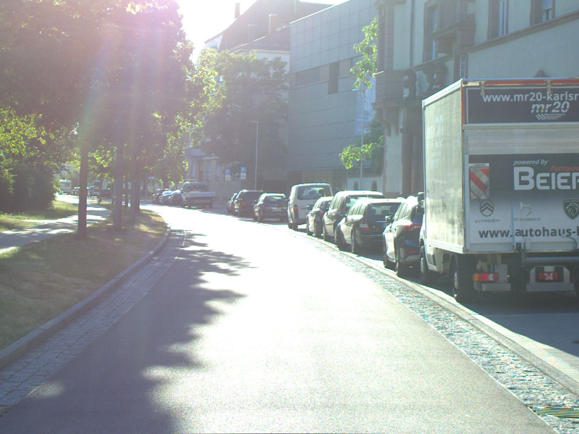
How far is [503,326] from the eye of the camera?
14.9 metres

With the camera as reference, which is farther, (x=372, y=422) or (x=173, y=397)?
(x=173, y=397)

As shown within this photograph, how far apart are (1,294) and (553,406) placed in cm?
853

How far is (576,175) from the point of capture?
1635 centimetres

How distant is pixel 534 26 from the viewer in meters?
40.0

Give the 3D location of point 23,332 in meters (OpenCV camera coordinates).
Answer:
(-2.77, 1.20, 12.87)

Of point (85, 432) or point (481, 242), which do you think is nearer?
point (85, 432)

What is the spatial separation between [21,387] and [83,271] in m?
10.6

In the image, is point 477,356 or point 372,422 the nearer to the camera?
point 372,422

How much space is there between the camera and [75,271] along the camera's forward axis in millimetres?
20686

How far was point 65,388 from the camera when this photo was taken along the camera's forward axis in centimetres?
1001

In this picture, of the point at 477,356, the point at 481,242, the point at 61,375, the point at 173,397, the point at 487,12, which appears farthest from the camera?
the point at 487,12

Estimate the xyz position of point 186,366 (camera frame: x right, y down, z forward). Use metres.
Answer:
(-0.93, 1.35, 11.25)

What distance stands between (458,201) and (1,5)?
7.05 metres

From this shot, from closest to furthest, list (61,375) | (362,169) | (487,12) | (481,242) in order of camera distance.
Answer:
(61,375) → (481,242) → (487,12) → (362,169)

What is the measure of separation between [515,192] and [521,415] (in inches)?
304

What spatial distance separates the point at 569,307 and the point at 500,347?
4426mm

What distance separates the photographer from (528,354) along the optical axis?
1240cm

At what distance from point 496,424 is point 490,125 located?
8.26 metres

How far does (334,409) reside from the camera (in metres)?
9.02

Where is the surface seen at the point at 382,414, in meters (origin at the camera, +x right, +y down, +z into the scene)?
(0.66, 1.40, 8.87)

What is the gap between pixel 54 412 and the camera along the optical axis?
9.06 metres

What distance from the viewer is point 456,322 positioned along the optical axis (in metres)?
15.6
